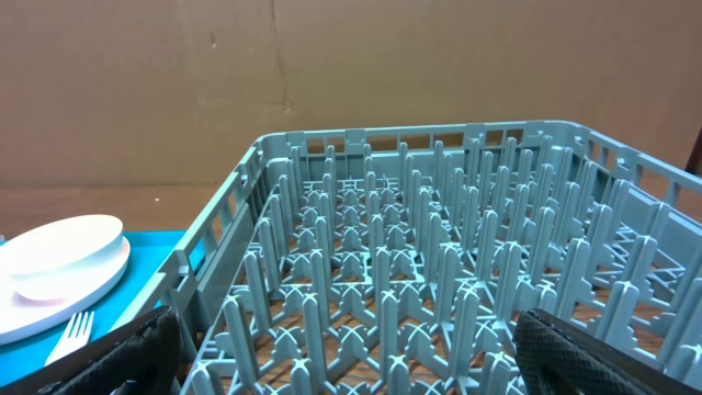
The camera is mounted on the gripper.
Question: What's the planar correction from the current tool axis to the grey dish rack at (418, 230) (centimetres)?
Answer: Right: 7.9 cm / down: 13.6 cm.

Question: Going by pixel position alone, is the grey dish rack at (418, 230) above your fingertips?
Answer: Yes.

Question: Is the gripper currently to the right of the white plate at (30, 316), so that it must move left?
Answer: Yes.

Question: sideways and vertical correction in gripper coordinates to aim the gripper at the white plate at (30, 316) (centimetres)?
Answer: Left: 31.3 cm / down: 18.1 cm.

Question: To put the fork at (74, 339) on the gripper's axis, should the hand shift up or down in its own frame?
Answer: Down.

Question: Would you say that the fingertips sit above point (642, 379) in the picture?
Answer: Yes.

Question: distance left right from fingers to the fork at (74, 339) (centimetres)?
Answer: Left: 24.9 cm.

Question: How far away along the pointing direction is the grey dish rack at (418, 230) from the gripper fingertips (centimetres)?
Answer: Around 28.5 cm.

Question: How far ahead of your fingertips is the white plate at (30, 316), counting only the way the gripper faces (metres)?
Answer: Around 0.191 m.

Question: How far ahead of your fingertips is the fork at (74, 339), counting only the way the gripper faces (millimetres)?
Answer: Around 162 mm.

